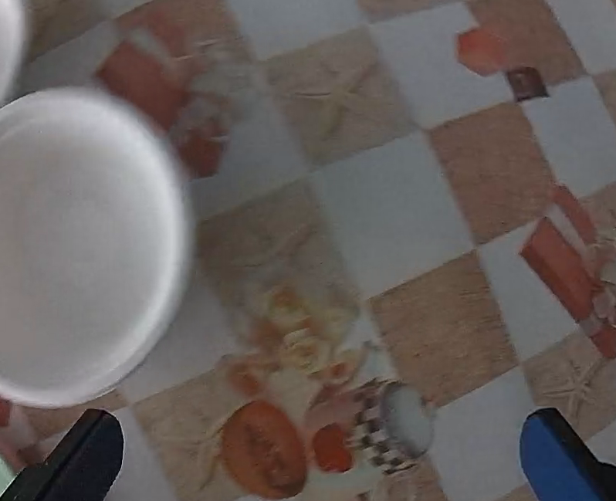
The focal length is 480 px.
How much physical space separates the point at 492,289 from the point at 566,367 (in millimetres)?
72

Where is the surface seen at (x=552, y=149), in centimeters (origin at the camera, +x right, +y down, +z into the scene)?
(15.1, -6.5, 26.4)

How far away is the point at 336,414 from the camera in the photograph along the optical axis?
9.40 inches

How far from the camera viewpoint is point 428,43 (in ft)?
0.863

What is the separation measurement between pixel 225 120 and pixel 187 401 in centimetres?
15.0

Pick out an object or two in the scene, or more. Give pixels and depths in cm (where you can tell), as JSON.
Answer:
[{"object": "checkered tablecloth", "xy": [371, 183], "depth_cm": 25.1}, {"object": "biggest", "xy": [53, 246]}]

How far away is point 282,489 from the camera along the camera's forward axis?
0.233m

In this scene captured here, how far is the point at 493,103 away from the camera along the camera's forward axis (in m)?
0.263

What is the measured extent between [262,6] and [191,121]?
84mm

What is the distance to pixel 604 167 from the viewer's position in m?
0.266

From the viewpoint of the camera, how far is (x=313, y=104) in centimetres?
25.3

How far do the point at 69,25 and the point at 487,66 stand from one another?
0.259 meters

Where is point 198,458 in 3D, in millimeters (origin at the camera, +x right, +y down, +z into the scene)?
(-59, 109, 230)

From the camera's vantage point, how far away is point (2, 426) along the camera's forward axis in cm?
22.1

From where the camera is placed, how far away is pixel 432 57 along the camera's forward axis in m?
0.262
